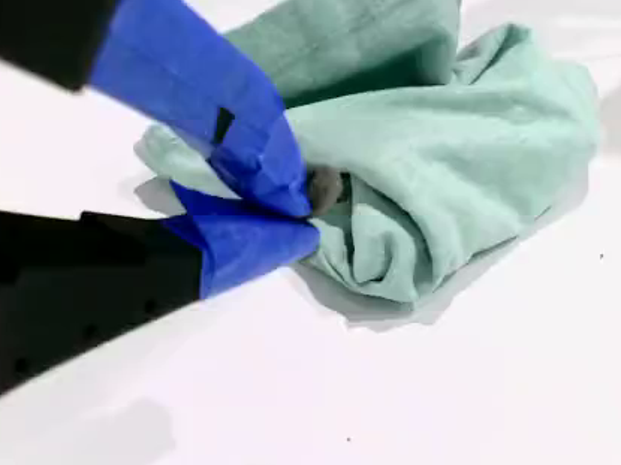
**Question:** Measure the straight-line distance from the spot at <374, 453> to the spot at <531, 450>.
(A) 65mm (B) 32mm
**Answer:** B

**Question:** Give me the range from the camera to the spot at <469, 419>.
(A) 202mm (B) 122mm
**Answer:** B

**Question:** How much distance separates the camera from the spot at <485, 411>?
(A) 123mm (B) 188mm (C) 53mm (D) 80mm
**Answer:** A

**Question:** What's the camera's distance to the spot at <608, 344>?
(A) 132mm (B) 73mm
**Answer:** A

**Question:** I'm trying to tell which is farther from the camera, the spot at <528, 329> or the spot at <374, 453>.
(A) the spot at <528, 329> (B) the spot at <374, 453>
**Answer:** A

